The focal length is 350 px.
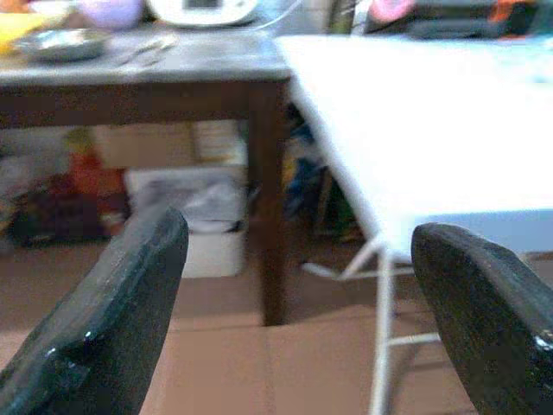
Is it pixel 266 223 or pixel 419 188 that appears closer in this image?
pixel 419 188

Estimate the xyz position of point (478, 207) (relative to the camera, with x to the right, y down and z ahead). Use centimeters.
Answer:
(12.6, 0.1, 22.4)

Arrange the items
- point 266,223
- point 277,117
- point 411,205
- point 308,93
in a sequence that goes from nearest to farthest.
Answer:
point 411,205 < point 308,93 < point 277,117 < point 266,223

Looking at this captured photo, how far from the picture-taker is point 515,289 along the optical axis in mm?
64

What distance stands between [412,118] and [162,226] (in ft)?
1.107

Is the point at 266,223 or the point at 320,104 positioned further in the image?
the point at 266,223

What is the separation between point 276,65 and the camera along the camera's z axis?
57.6cm

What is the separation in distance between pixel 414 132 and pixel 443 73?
0.868 feet

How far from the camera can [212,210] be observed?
1.004 metres

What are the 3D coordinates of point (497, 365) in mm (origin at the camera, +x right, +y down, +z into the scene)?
(41, 30, 66)

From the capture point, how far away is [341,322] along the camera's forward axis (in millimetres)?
1006

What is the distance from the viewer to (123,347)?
0.062 metres

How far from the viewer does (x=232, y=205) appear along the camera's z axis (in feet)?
3.347

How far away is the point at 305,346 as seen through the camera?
94.3 centimetres

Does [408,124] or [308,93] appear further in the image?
[308,93]

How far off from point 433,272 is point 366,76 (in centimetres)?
47.6

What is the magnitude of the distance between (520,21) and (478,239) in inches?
39.32

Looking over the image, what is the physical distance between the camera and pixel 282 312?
962 mm

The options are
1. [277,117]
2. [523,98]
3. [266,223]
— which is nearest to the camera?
[523,98]

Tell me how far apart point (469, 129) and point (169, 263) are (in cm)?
34.2

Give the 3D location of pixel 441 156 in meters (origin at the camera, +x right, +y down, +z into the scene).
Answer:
(0.131, -0.041, 0.286)

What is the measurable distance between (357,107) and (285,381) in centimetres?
72.6

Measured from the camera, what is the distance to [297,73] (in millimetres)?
560
